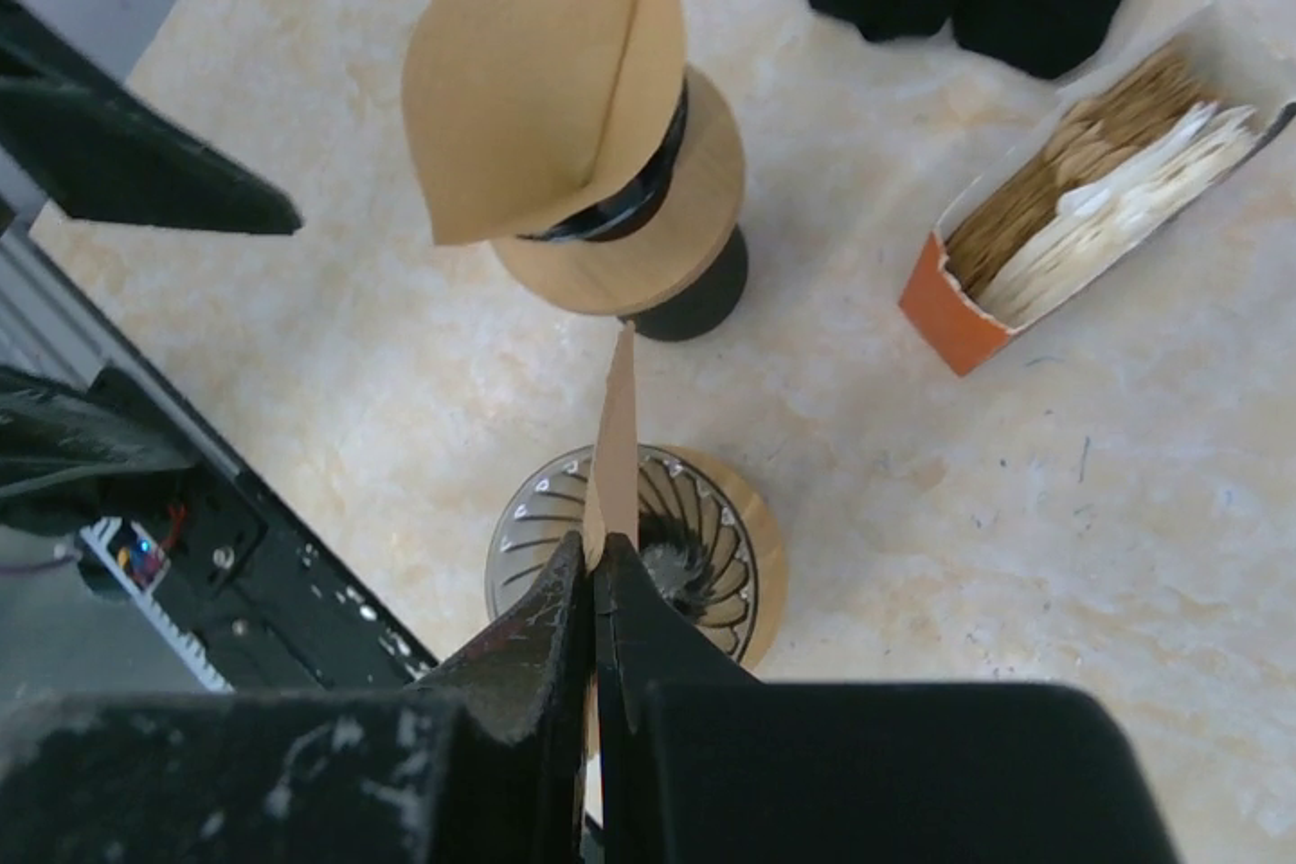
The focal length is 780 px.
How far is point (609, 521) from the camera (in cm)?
14.3
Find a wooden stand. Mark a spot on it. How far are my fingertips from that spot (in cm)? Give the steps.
Where the fingertips would meet: at (598, 545), depth ≈ 14.9 cm
Wooden stand: at (659, 278), depth ≈ 32.8 cm
Ahead = object depth - fingertip depth = 32.8 - 14.9 = 17.9 cm
Right of the fingertips ≈ 2.1 cm
Down from the fingertips ≈ -8.7 cm
Distance = sqrt(ahead^2 + right^2 + down^2) = sqrt(17.9^2 + 2.1^2 + (-8.7)^2) = 20.0 cm
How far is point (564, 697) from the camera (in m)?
0.07
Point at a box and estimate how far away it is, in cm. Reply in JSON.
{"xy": [1232, 58], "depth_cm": 29.3}
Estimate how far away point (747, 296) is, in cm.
46.4
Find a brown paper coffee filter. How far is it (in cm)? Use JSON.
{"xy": [542, 80], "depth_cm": 29.5}
